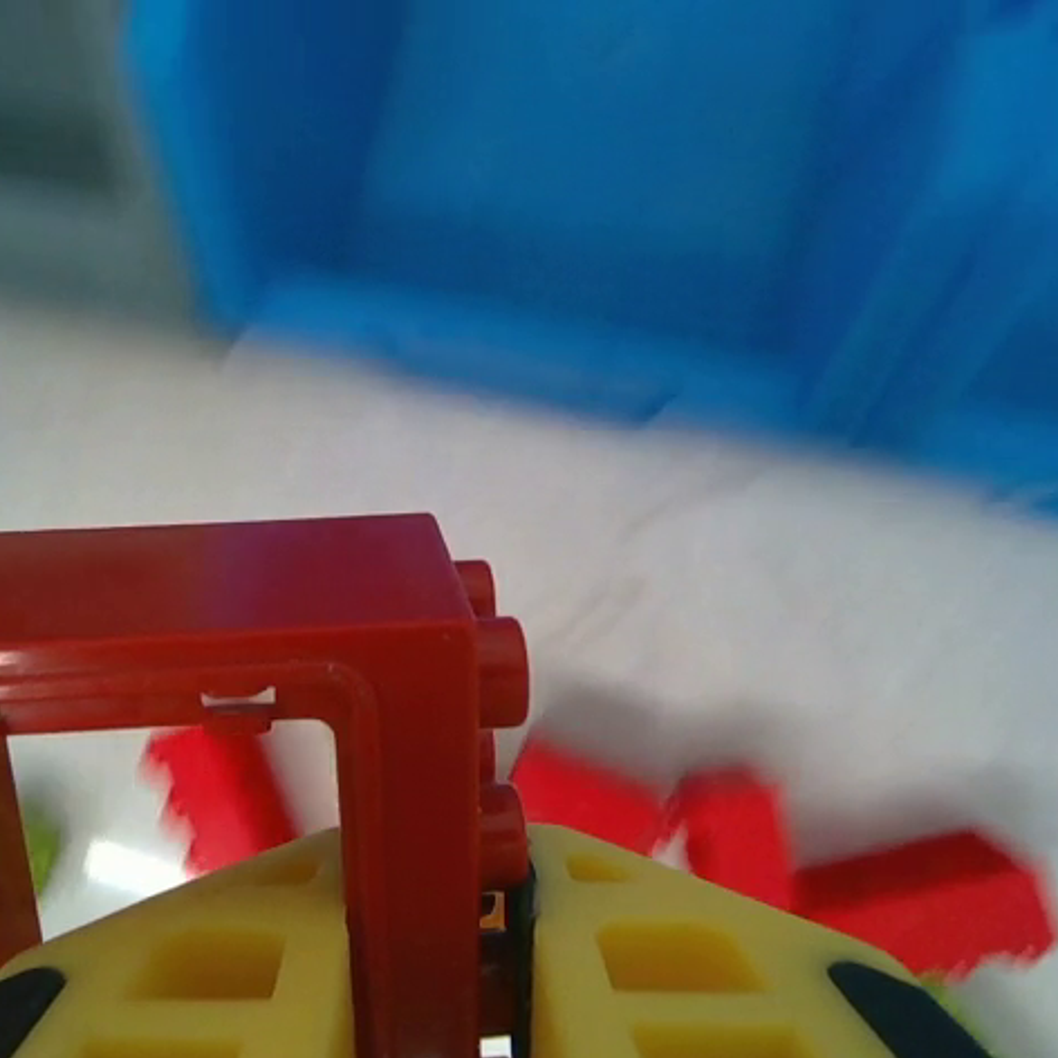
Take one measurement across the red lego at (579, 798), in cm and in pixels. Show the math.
True span ~ 4.1 cm
Edges: (513, 768), (664, 837)
Span in pixels = sqrt((664 - 513)**2 + (837 - 768)**2) = 166 px
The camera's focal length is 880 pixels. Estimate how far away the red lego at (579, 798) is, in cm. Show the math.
Depth = focal length * true span / span in pixels = 880 * 4.1 / 166 = 21.7 cm
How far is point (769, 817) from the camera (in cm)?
21.3
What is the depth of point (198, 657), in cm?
6.1
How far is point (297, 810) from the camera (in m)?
0.26
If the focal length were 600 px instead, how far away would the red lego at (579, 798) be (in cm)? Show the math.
Depth = focal length * true span / span in pixels = 600 * 4.1 / 166 = 14.8 cm
